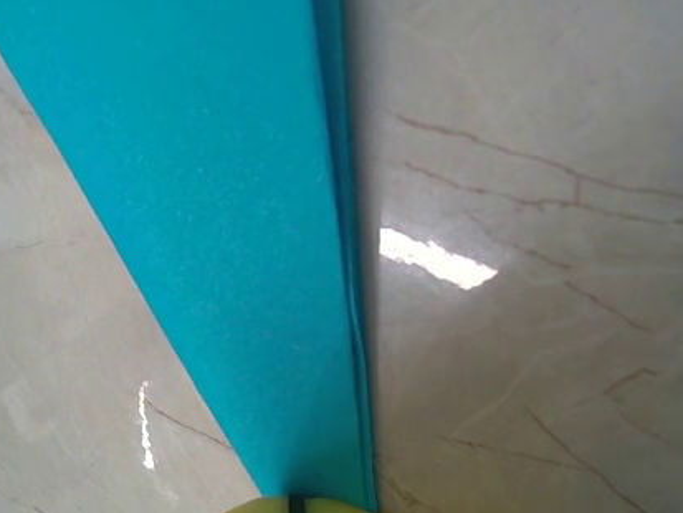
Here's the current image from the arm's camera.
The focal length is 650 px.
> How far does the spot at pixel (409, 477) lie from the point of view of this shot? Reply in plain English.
The camera is separated from the spot at pixel (409, 477) by 7.8 cm.
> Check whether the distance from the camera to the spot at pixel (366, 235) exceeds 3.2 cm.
Yes.
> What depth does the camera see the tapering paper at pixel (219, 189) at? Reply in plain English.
The depth at the tapering paper at pixel (219, 189) is 7.6 cm.
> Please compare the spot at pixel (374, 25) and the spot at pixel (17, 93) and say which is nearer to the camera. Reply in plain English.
Of the spot at pixel (374, 25) and the spot at pixel (17, 93), the one in front from the camera's view is the spot at pixel (374, 25).
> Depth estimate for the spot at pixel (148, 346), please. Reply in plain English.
The spot at pixel (148, 346) lies at roughly 10.3 cm from the camera.
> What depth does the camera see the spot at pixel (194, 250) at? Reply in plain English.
From where the picture was taken, the spot at pixel (194, 250) is about 8.2 cm away.
